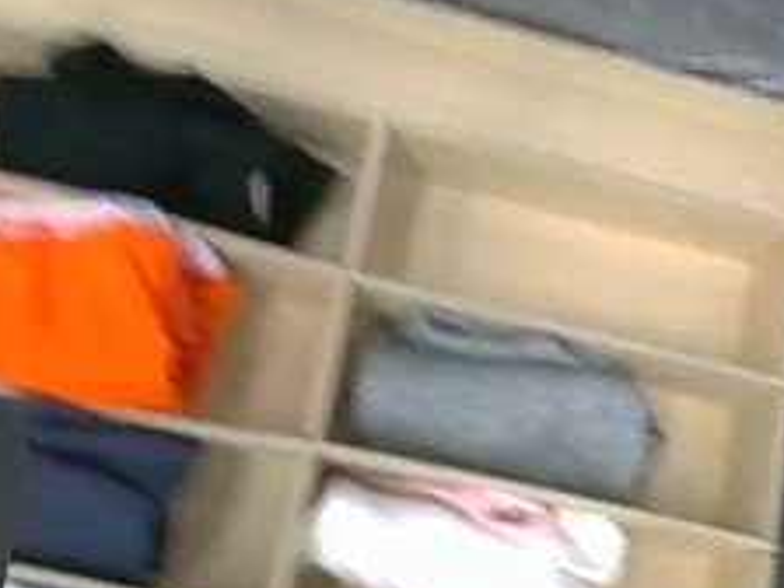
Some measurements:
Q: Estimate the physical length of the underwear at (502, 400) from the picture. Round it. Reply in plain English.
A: The length of the underwear at (502, 400) is about 11 cm.
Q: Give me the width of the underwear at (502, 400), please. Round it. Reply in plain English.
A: The true width of the underwear at (502, 400) is 5 cm.
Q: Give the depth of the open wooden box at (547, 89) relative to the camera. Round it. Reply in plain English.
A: From where the picture was taken, the open wooden box at (547, 89) is about 49 cm away.
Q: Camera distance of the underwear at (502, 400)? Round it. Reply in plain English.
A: The depth at the underwear at (502, 400) is 47 cm.
